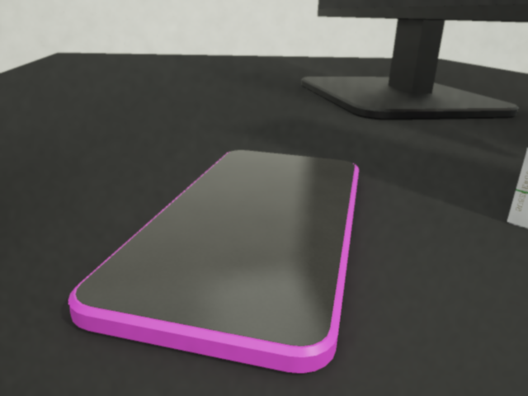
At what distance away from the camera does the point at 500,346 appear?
0.120 meters

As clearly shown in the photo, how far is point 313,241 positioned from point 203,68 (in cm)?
61.4

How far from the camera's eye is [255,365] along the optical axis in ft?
0.356

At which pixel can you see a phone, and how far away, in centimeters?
(235,265), 13.9 centimeters

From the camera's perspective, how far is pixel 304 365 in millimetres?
106

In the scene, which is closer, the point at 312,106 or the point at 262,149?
the point at 262,149

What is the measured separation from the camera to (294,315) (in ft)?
0.382

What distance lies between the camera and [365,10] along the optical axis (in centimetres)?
54.6

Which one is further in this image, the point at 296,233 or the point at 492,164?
the point at 492,164

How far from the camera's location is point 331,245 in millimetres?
153

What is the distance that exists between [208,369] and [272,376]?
0.64 inches

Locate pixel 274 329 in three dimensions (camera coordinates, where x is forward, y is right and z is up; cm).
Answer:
(11.1, 0.3, -3.4)

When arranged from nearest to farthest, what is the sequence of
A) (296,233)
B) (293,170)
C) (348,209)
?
(296,233)
(348,209)
(293,170)

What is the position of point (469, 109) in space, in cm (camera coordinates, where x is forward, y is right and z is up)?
(39.8, 19.0, 8.2)

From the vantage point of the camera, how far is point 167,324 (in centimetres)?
11.2

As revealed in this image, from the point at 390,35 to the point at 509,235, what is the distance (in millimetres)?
2670

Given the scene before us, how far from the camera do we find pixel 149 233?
0.514ft

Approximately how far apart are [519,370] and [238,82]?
51.6 cm
